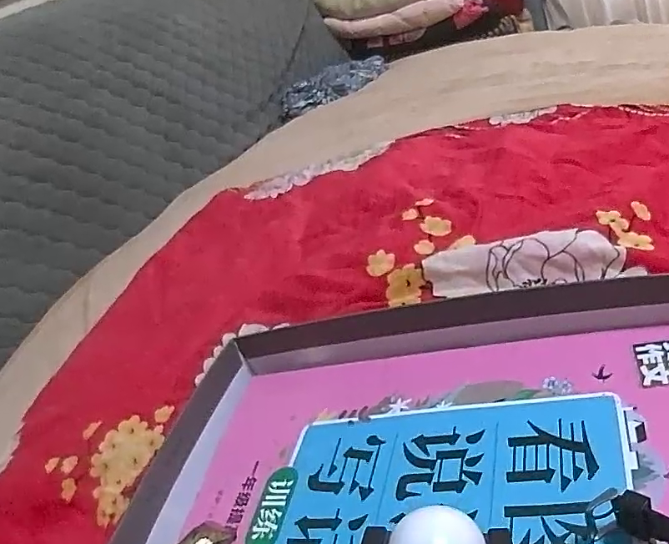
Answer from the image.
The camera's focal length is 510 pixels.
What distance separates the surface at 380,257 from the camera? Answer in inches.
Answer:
15.6 inches
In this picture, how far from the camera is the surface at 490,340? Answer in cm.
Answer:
27.4 centimetres
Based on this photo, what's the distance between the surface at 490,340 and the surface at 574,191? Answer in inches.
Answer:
8.1 inches
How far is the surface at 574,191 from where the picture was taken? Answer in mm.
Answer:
404 millimetres
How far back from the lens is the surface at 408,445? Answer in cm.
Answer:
23.2 centimetres
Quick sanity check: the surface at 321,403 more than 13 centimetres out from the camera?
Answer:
Yes
